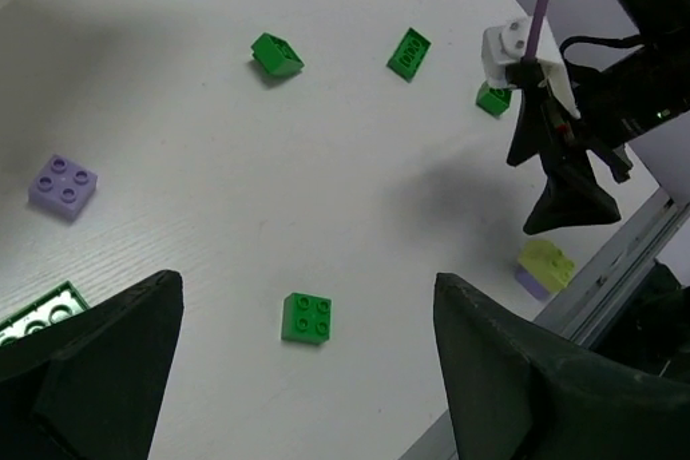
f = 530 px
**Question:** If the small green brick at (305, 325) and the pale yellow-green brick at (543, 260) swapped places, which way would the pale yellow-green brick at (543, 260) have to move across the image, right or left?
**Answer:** Left

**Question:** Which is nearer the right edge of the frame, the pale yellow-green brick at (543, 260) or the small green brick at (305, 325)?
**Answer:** The pale yellow-green brick

